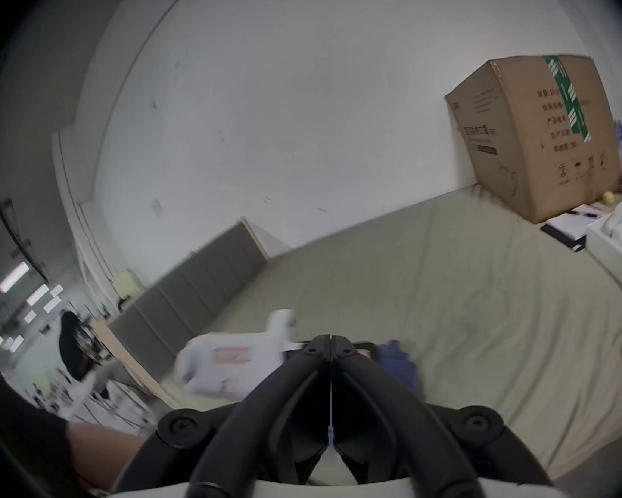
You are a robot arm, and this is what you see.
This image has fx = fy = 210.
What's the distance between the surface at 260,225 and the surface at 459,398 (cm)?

152 cm

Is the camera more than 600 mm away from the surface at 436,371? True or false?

False.

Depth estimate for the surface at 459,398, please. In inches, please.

Depth: 8 in.

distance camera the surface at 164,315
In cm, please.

Roughly 87 cm.

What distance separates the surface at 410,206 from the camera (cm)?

Estimated at 107 cm.

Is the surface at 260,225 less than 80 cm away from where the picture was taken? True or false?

False.

